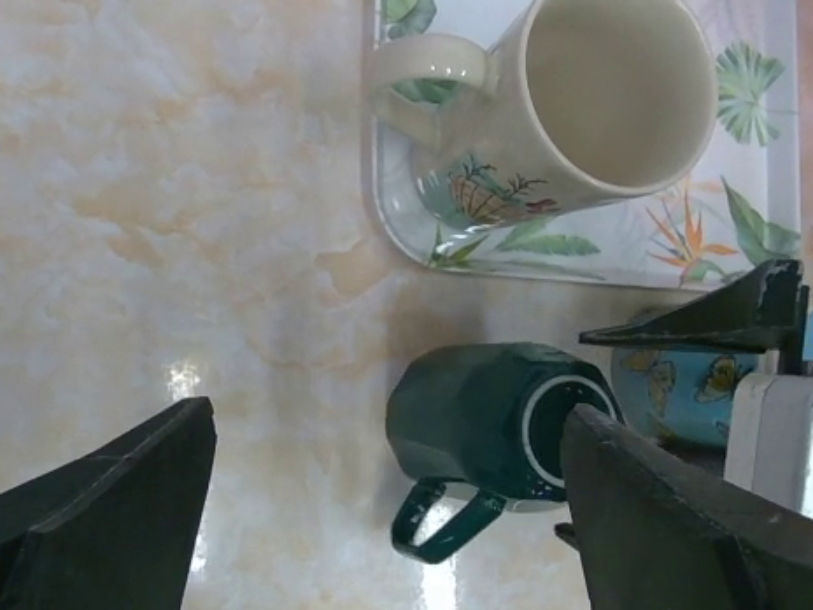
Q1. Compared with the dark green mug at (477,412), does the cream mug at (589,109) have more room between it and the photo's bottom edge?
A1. Yes

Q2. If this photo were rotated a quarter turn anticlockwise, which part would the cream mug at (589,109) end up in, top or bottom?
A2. Top

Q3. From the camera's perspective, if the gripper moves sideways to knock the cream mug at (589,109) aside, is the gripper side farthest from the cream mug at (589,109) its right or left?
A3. Left

